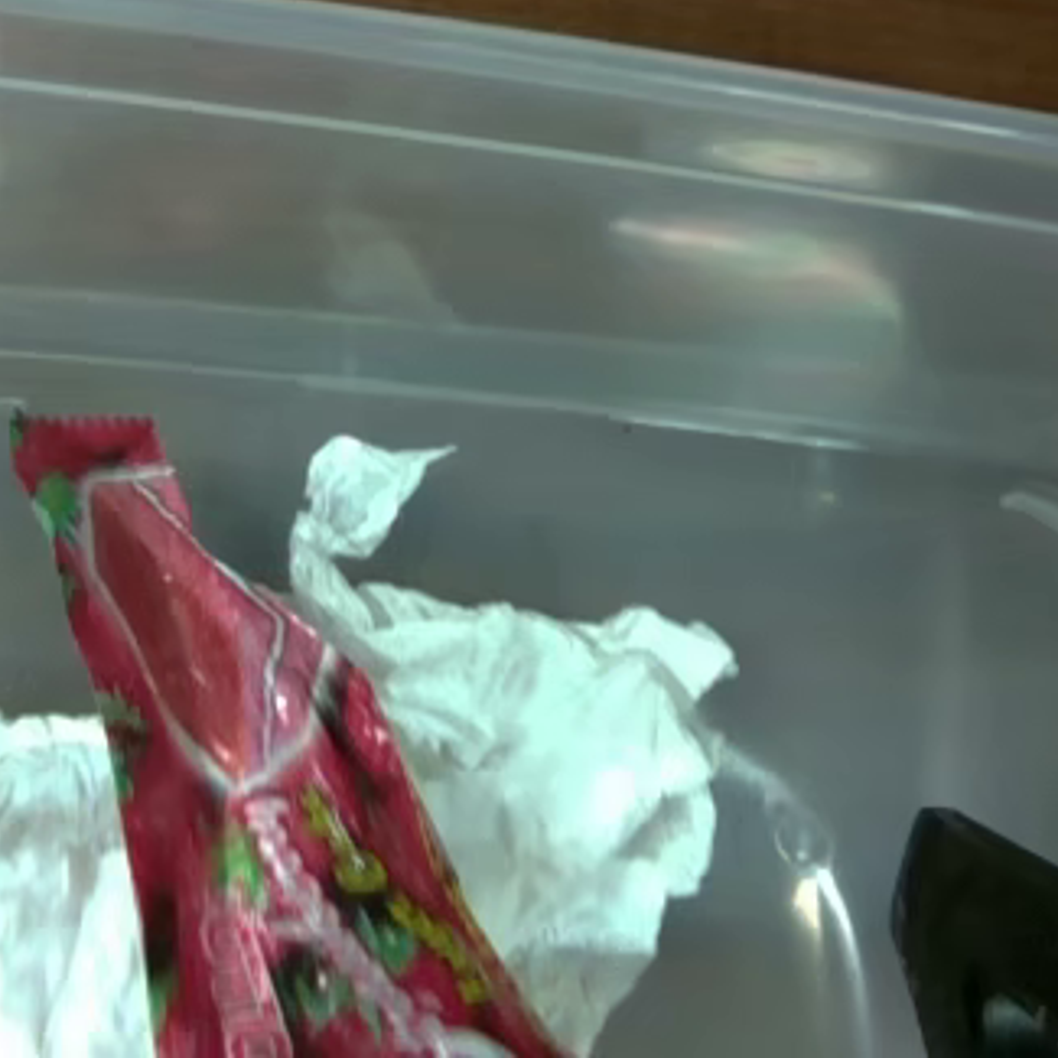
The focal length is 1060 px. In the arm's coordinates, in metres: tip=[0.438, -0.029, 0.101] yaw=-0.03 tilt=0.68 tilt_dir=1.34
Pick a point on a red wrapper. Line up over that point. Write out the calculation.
Red wrapper: at (317, 945)
Spot straight below the gripper: (321, 804)
Offset right in the picture ≈ -0.001 m
Offset up in the picture ≈ -0.018 m
Picture right, in the arm's axes = (cos(yaw), sin(yaw)) = (cos(-0.03), sin(-0.03)) = (1.000, -0.030)
Picture up, in the arm's axes = (-sin(yaw), cos(yaw)) = (0.030, 1.000)
Move = offset right · picture right + offset up · picture up = -0.001 · (1.000, -0.030) + (-0.018) · (0.030, 1.000) = (-0.002, -0.018) m
New position = tip + move = (0.438, -0.029) + (-0.002, -0.018) = (0.436, -0.047) m
Length of the move = √((-0.002)² + (-0.018)²) = 0.018 m
Lined up before moving (within 0.02 m)? 0.018 < 0.02, so yes
